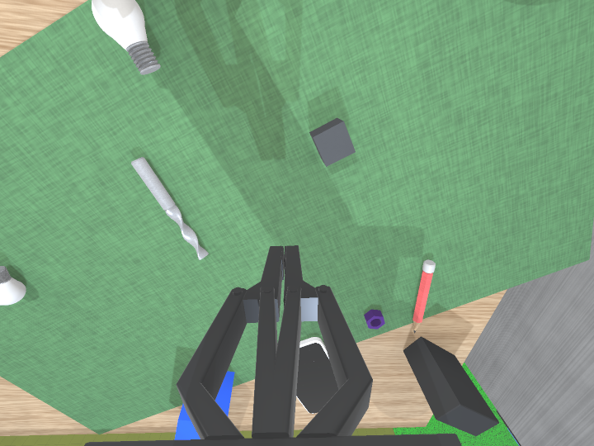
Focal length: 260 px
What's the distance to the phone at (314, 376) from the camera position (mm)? 330 mm.
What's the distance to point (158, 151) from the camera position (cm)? 20 cm.
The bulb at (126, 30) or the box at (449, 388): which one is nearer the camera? The bulb.
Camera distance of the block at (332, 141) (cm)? 18 cm.
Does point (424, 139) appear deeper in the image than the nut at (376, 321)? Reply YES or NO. NO.
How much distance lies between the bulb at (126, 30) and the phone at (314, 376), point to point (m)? 0.37 m.
